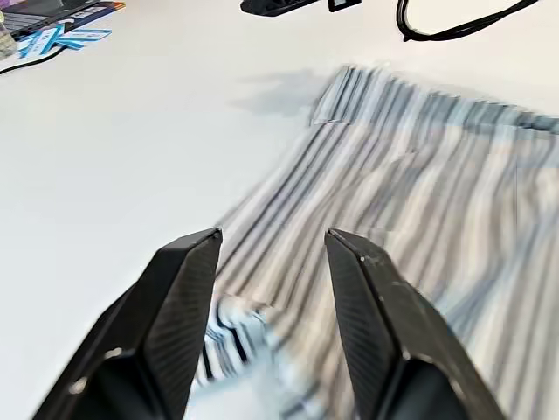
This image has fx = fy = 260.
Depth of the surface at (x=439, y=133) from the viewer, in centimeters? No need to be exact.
25 cm.
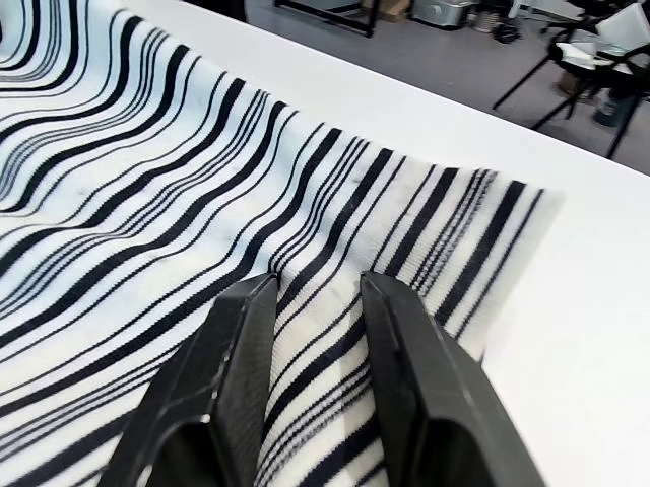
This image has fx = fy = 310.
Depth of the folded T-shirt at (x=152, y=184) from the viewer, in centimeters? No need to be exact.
12 cm.
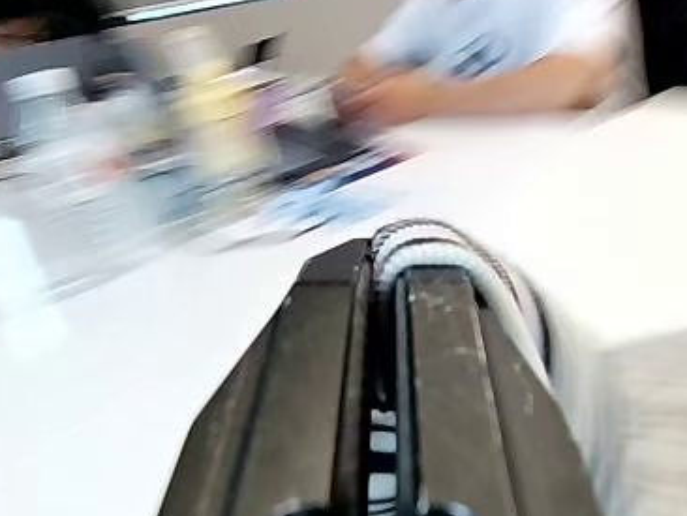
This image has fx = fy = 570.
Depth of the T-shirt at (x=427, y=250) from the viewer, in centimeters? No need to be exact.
8 cm.
